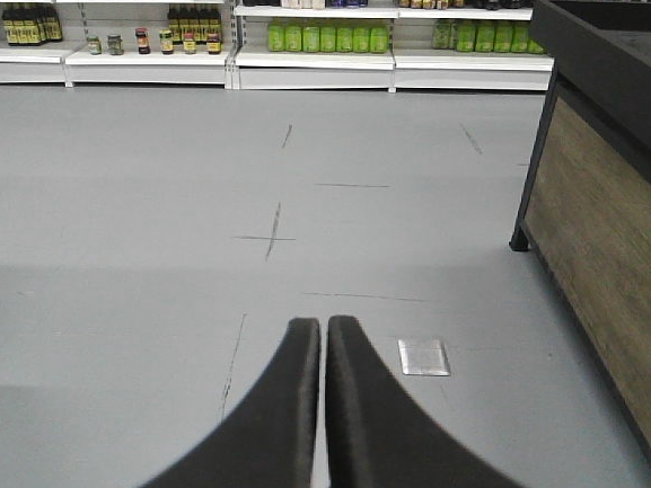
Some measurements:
(1) How far is the surface at (407, 232) from where the picture was taken? Tell me briefly.
Solution: Approximately 1.91 m.
(2) What distance separates the surface at (210, 480) from the camera? Tell me briefly.
Solution: Roughly 0.06 m from the viewpoint.
(3) Verify: the surface at (223, 311) has smaller depth from the camera than the surface at (288, 423). (yes/no)
Solution: no
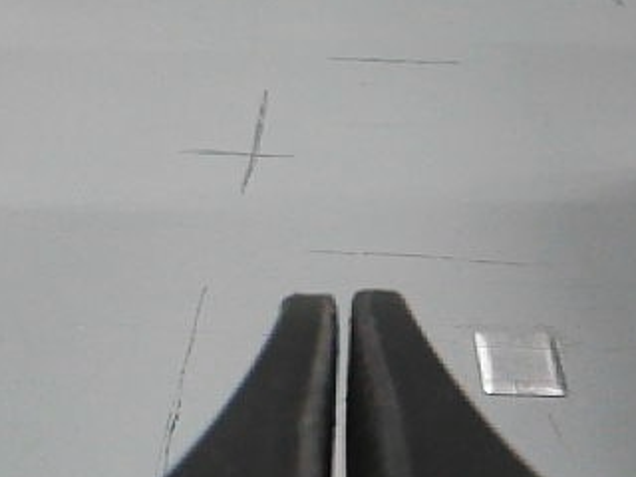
(4) How far is the surface at (444, 34) from where the picture was taken? Tell me briefly.
Solution: Approximately 2.28 m.
(5) What distance separates the surface at (205, 273) from the camera? Tell me briefly.
Solution: Roughly 1.59 m from the viewpoint.
(6) Verify: the surface at (62, 88) has smaller depth from the camera than the surface at (426, 259). (yes/no)
Solution: no
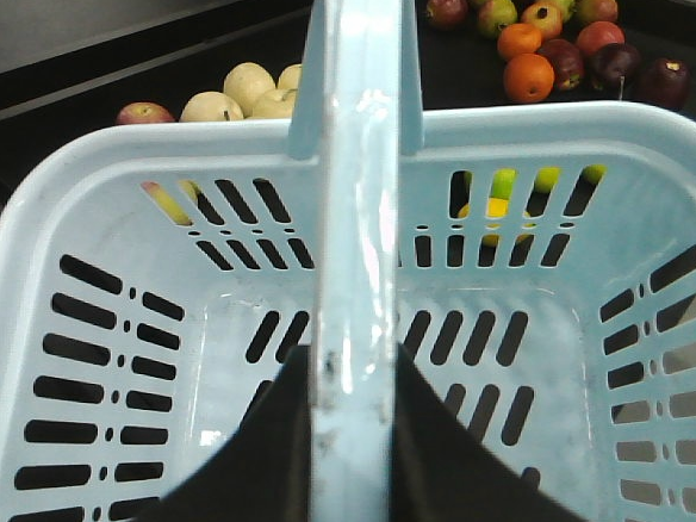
(7) How far is the surface at (98, 420) from where the picture was taken? Tell me briefly.
Solution: Approximately 0.26 m.
(8) What distance separates the surface at (37, 206) from the camera? Tell me briefly.
Solution: Roughly 0.23 m from the viewpoint.
